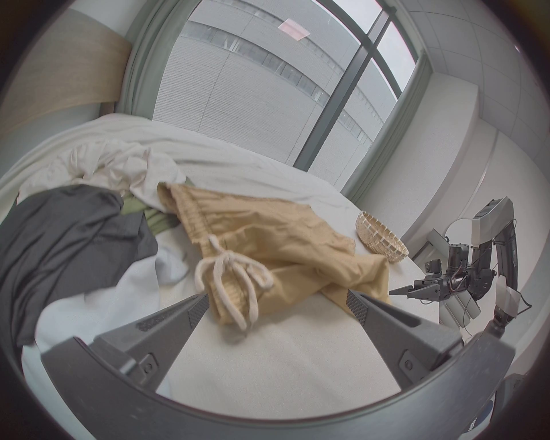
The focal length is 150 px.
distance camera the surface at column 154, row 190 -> 0.200 meters
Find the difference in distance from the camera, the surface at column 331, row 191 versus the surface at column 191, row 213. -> 1.023 meters
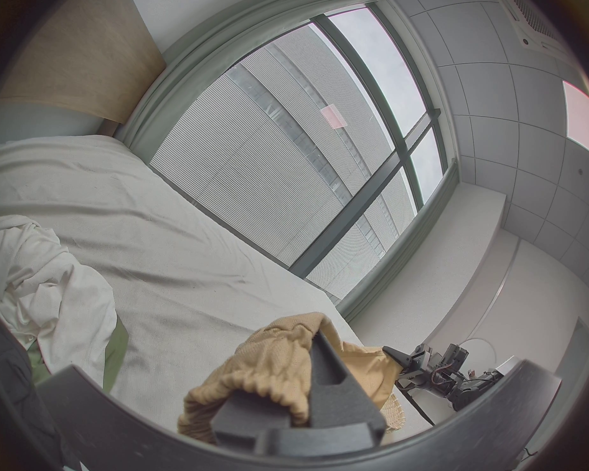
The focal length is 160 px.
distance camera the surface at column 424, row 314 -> 1.375 meters
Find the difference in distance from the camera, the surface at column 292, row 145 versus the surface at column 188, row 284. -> 0.688 meters
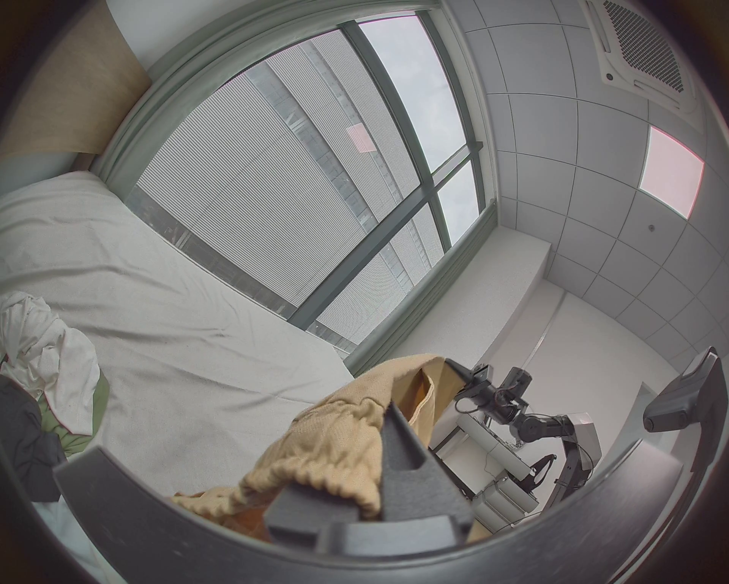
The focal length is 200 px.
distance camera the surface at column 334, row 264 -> 1.500 meters
